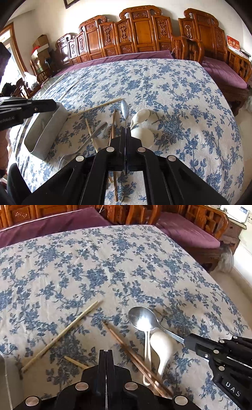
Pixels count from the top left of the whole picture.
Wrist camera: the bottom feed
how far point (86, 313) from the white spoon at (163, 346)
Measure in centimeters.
Roughly 15.6 centimeters.

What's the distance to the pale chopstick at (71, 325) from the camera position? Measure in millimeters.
I'd say 275 millimeters.

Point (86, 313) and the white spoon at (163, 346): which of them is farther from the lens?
My answer is point (86, 313).

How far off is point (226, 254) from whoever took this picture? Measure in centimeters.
That's 137.4 centimeters.

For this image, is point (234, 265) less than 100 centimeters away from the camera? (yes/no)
no

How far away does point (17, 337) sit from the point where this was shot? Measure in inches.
It's about 9.5 inches away.

